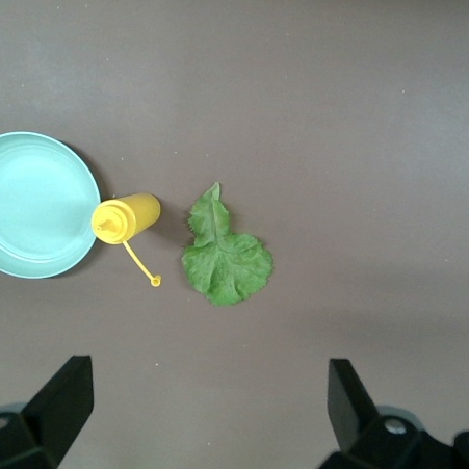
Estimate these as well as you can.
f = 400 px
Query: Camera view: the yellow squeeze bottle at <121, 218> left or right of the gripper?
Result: Going by the photo, left.
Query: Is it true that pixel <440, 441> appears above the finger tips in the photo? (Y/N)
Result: N.
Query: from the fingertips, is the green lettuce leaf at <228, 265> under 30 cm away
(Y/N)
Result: N.
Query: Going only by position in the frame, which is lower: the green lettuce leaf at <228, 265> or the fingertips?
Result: In the frame, the fingertips appear lower than the green lettuce leaf at <228, 265>.
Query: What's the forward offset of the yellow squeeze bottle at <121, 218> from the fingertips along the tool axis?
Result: 25.4 cm forward.
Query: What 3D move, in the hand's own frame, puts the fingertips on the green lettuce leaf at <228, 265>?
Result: It's 0.3 cm left, 4.8 cm down and 39.4 cm forward.
